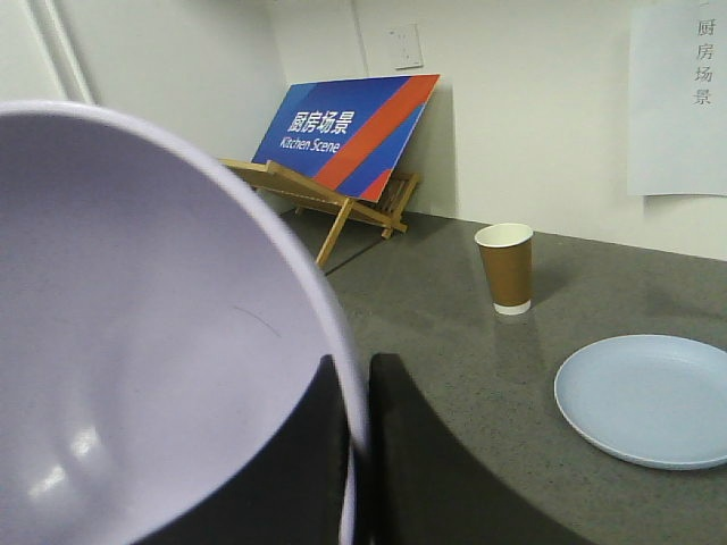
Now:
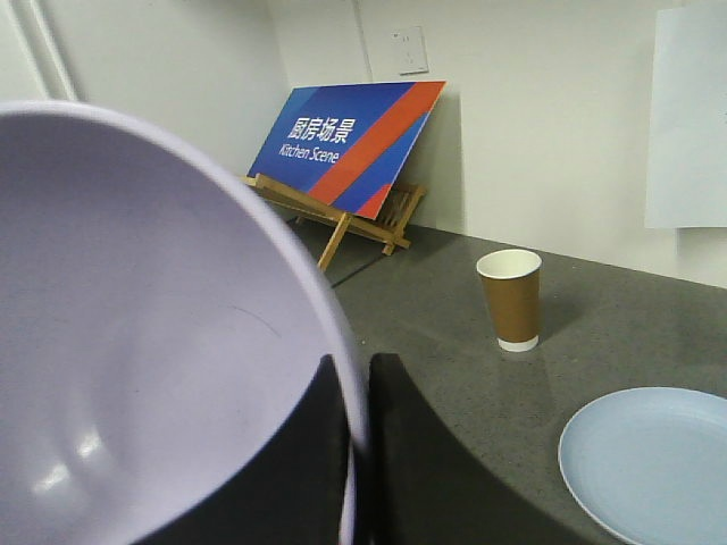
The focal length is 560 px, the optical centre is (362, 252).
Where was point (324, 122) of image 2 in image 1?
[323, 115]
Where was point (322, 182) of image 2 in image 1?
[324, 170]
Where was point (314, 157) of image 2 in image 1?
[315, 148]
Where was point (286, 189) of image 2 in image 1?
[295, 175]
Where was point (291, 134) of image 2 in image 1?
[291, 127]
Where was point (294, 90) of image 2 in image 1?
[292, 86]
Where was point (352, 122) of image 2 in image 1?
[351, 114]
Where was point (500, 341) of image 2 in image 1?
[496, 306]
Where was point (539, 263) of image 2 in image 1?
[531, 234]
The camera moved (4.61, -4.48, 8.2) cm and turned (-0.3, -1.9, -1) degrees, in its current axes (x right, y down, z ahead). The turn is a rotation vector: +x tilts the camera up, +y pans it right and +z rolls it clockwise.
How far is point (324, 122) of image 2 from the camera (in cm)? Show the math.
Match in image 1: (323, 115)
Lens distortion: small
Corrected for the turn = (323, 115) rotated by (0.3, 1.9, 1) degrees = (344, 112)
Shift in x = 344 − 324 = 20 px
Pixels from centre = 344 − 362 = -18 px
Depth = (focal length × move right − pixels from centre × move ahead) ÷ shift = (560 × 4.61 − (-18) × 8.2) ÷ 20 = (2581.6 − (-147.6)) ÷ 20 = 2729.2 ÷ 20 = 136.5 cm
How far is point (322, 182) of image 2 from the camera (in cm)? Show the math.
Match in image 1: (324, 170)
Lens distortion: small
Corrected for the turn = (324, 170) rotated by (0.3, 1.9, 1) degrees = (344, 167)
Shift in x = 344 − 322 = 22 px
Pixels from centre = 344 − 362 = -18 px
Depth = (focal length × move right − pixels from centre × move ahead) ÷ shift = (560 × 4.61 − (-18) × 8.2) ÷ 22 = (2581.6 − (-147.6)) ÷ 22 = 2729.2 ÷ 22 = 124.1 cm
